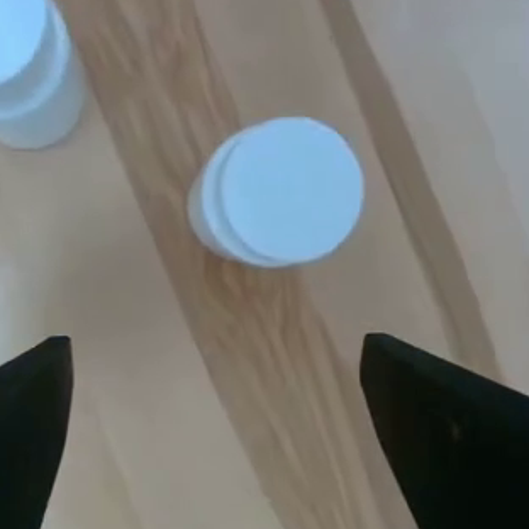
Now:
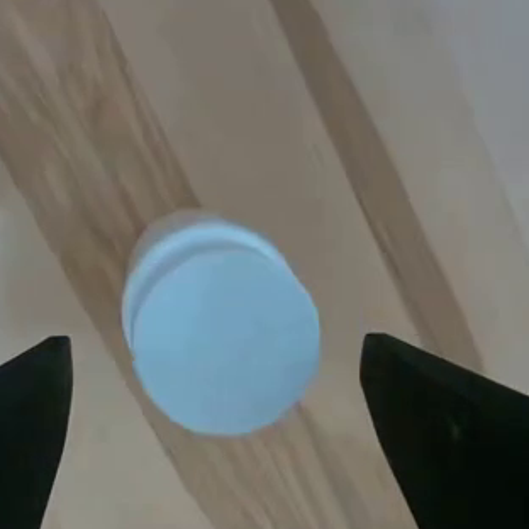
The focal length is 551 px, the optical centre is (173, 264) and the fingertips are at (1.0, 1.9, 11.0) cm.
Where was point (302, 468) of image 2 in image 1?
[320, 387]
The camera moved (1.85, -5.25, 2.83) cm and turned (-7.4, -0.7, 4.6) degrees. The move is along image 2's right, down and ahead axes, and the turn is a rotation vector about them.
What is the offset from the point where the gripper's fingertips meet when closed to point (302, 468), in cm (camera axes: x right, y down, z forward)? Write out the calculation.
In image 1: (320, 387)
Lens distortion: small
With the camera's turn undone = (320, 387) rotated by (7.4, 0.7, -4.6) degrees = (331, 302)
Parallax in y = 302 − 468 = -166 px
Pixels from centre = 302 − 264 = 38 px
Depth = (focal length × move down − pixels from centre × move ahead) / parallax = (551 × (-5.25) − 38 × 2.83) / (-166) = (-2892.75 − 107.54) / (-166) = -3000.29 / (-166) = 18.1 cm
Right of the camera = (x − centre x) × depth / focal length = (302 − 173) × 18.1 / 551 = 4.2 cm
Down from the camera = (y − centre y) × depth / focal length = (468 − 264) × 18.1 / 551 = 6.7 cm
From the fingertips = (right, down, depth) − fingertips = (4.2, 6.7, 18.1) − (1.0, 1.9, 11.0) = (3.2, 4.8, 7.1) cm
If I closed now, would that point be between the fingertips? no
